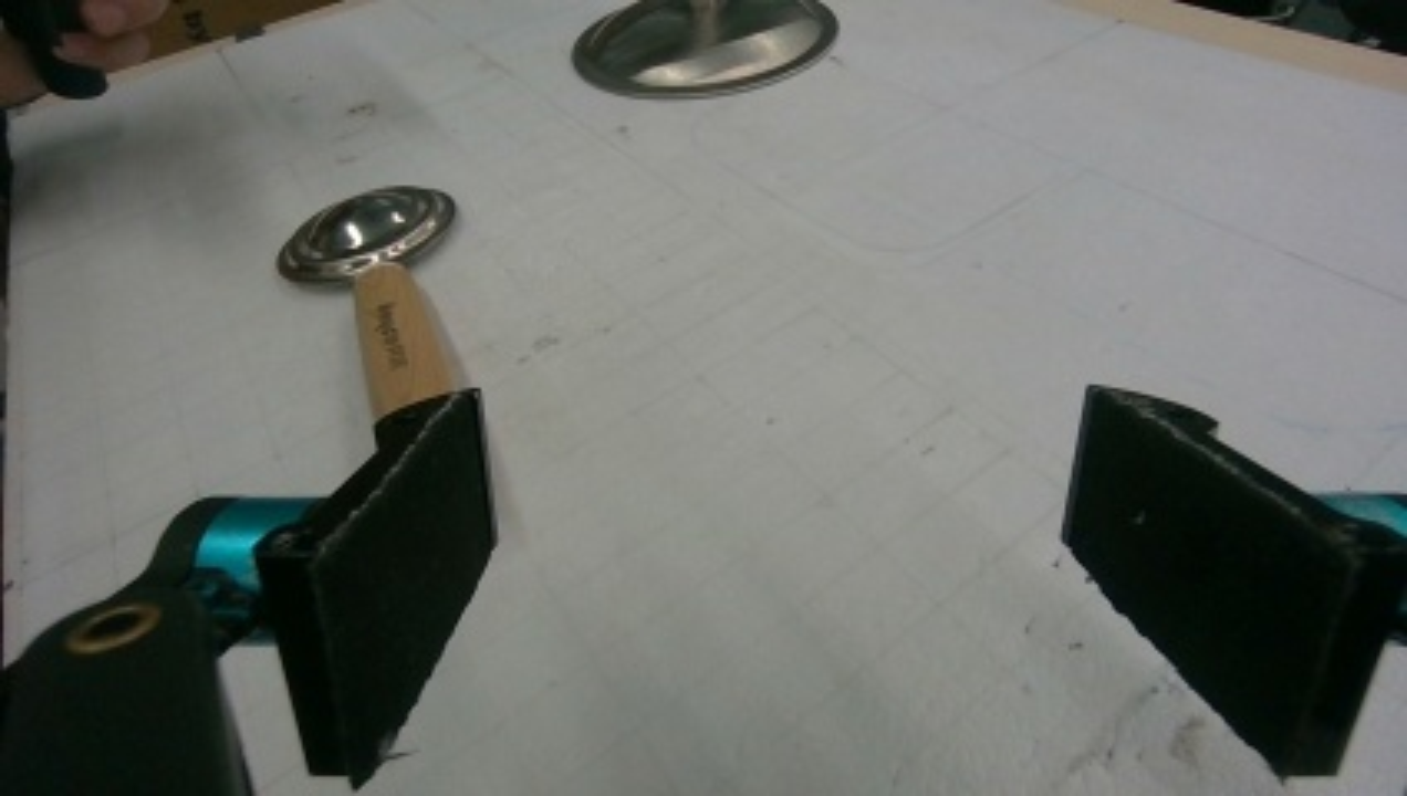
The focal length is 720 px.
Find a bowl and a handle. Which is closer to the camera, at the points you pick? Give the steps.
Bowl: pixel (363, 233), depth ≈ 29.0 cm
Handle: pixel (399, 349), depth ≈ 21.3 cm
Comparison: 21.3 < 29.0
Closer: handle
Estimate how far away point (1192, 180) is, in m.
0.267
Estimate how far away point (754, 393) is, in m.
0.218
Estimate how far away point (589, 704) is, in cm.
16.1
